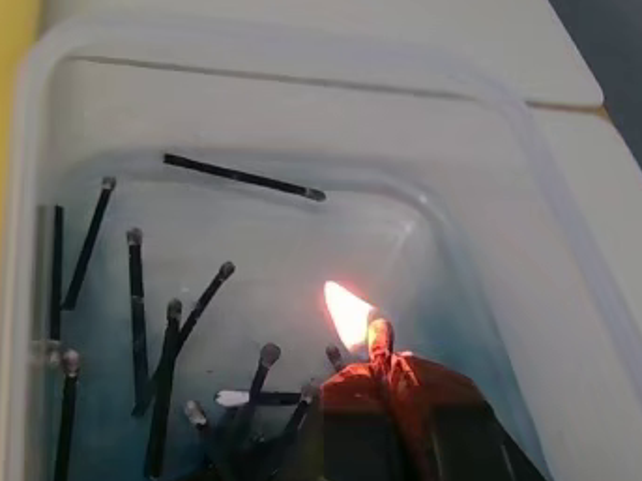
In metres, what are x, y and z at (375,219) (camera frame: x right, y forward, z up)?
(0.016, 0.218, 0.005)

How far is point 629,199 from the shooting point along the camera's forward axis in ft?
0.97

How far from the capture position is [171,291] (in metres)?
0.19

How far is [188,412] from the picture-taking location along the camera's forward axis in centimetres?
16.2

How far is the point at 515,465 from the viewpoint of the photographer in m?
0.07

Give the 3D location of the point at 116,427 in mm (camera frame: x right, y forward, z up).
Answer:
(-47, 167, -44)

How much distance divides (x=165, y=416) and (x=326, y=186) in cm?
8.6

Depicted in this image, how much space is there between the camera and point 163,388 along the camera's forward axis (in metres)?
0.17

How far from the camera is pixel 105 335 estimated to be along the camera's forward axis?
0.18m

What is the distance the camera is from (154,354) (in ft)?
0.59

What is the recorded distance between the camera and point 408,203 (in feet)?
0.74

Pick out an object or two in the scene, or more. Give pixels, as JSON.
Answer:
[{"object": "burning match", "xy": [379, 349]}, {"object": "clear tub", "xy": [287, 49]}]
